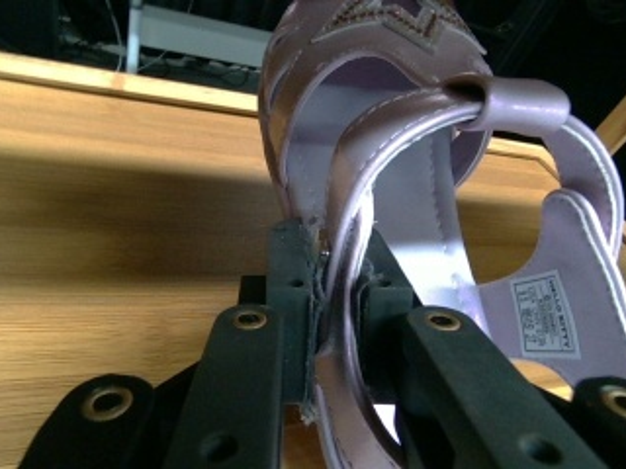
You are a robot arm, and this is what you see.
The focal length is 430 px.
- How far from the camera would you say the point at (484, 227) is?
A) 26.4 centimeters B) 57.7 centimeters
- A) 26.4 centimeters
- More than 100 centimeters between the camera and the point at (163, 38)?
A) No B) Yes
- B) Yes
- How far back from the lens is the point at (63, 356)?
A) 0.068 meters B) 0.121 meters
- B) 0.121 meters
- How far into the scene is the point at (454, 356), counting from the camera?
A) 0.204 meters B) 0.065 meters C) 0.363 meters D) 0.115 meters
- B) 0.065 meters
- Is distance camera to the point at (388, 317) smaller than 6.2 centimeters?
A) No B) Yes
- A) No
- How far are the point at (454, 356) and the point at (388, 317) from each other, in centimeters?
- 1.8 centimeters
